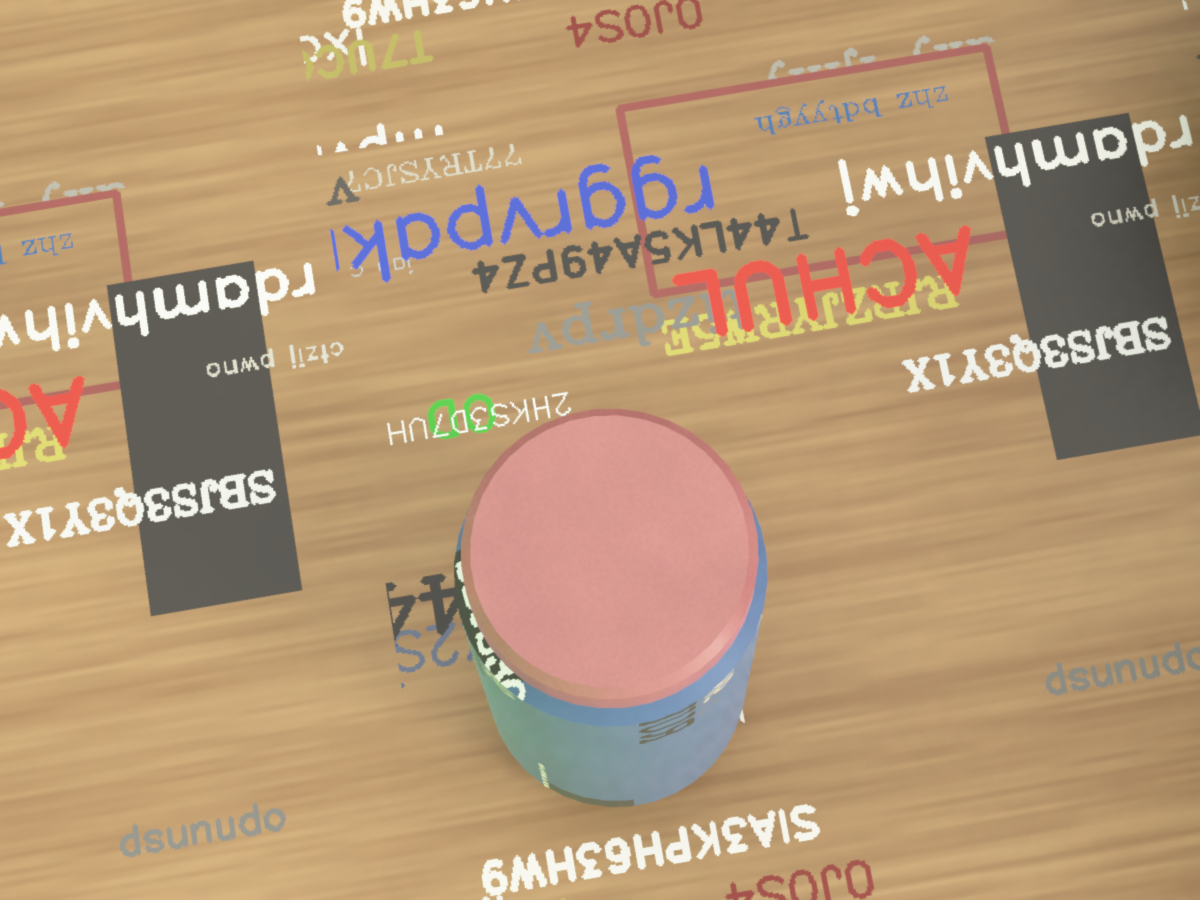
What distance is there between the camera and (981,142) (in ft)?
2.41

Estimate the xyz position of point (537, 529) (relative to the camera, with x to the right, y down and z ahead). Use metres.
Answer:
(-0.013, 0.016, 0.554)

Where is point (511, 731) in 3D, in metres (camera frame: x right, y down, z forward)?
(-0.020, 0.065, 0.636)

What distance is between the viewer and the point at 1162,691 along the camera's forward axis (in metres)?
0.70

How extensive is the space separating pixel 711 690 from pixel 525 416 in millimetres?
168

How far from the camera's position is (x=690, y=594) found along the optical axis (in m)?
0.55

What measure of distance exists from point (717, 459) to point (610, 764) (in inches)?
3.62

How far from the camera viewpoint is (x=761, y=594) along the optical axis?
0.57 m

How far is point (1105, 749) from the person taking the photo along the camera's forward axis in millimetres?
693

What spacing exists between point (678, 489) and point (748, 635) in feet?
0.12

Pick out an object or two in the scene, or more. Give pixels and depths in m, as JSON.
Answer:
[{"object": "jar", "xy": [612, 603], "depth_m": 0.550}]

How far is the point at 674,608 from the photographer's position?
54.9cm

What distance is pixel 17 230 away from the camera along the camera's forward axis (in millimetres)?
734

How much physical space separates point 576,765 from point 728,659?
2.88 inches

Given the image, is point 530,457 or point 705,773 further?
point 705,773

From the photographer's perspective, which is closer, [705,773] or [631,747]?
[631,747]

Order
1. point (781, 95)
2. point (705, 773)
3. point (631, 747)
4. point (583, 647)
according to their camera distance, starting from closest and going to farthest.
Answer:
point (583, 647), point (631, 747), point (705, 773), point (781, 95)

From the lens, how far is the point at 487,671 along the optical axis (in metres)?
0.57
